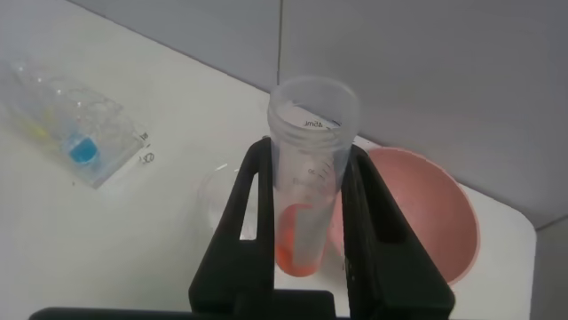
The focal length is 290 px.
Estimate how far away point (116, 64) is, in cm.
48.4
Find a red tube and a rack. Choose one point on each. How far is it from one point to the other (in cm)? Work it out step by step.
Red tube: pixel (305, 178), depth ≈ 11.3 cm
Rack: pixel (72, 124), depth ≈ 35.3 cm
Difference in the image plane ≈ 27.4 cm
Depth difference = 35.3 - 11.3 = 24.0 cm
Distance = sqrt(difference in the image plane^2 + depth difference^2) = sqrt(27.4^2 + 24.0^2) = 36.4 cm
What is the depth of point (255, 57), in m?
0.42
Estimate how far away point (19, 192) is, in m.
0.34
